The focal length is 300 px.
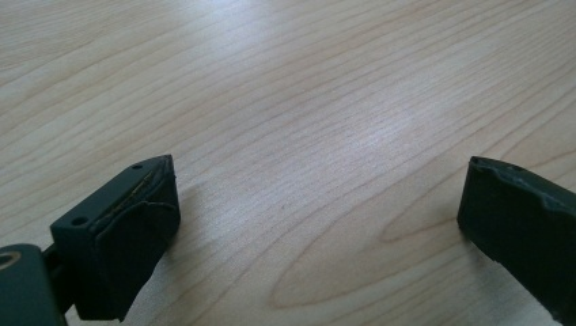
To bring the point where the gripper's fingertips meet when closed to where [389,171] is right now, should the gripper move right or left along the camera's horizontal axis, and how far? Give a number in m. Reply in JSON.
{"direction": "right", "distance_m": 0.026}

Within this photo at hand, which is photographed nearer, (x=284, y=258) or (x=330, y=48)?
(x=284, y=258)

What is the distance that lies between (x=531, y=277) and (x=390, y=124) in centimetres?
6.3

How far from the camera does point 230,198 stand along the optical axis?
0.100 meters

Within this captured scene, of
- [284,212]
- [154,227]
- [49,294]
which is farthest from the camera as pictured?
[284,212]

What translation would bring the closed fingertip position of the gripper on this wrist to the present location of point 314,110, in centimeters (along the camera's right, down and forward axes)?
(0.0, -2.2, 0.3)

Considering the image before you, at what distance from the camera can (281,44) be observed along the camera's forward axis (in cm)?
12.9

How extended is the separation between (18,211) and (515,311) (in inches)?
6.29

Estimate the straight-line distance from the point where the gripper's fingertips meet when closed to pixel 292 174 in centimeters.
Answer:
1.2

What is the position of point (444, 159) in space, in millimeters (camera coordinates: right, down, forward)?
(56, -1, 105)

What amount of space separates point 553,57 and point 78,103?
0.649 feet

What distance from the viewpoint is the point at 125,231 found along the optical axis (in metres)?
0.063

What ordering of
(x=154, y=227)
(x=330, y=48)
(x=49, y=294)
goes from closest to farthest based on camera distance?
(x=49, y=294)
(x=154, y=227)
(x=330, y=48)

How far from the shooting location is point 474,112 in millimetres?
114

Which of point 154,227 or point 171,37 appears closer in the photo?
point 154,227

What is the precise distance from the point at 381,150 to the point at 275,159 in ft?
0.127

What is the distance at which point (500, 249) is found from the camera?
0.240 feet

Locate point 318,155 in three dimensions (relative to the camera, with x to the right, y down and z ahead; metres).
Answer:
(0.011, -0.003, 0.106)

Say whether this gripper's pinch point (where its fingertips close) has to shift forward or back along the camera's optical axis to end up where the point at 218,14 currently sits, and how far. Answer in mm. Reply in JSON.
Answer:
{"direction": "forward", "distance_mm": 25}

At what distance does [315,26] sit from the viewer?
0.437 ft

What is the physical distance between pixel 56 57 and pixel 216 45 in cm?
6.9

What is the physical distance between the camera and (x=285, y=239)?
0.094 metres

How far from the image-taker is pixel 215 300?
8.7 cm

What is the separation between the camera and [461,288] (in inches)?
3.46

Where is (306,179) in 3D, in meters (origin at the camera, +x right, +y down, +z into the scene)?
(0.006, 0.006, 0.102)

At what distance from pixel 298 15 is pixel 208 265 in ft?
0.373

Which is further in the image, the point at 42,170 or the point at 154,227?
the point at 42,170
